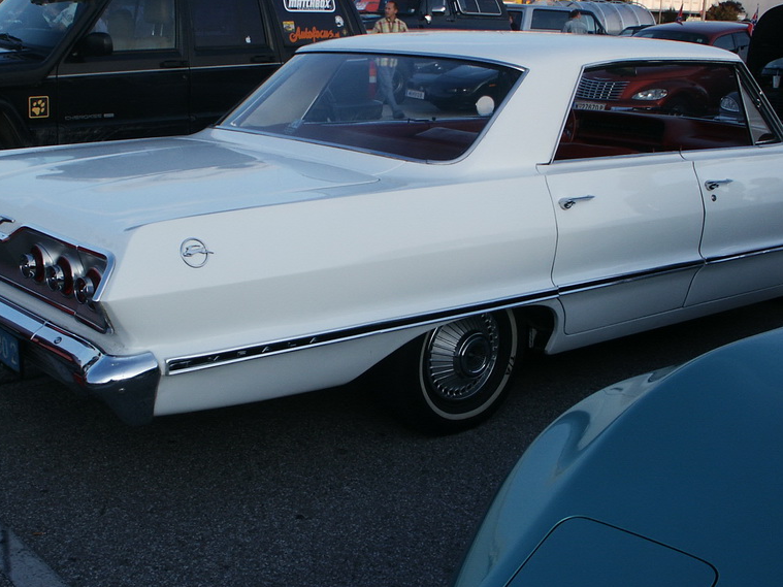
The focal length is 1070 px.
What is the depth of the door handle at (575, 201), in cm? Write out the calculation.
Opposite edges: (558, 202), (595, 196)
True size ≈ 13.6 cm
Size in pixels = √((595 - 558)² + (202 - 196)²) = 37 px
Depth = focal length · true size / size in pixels = 1070 · 13.6 / 37 = 393.3 cm
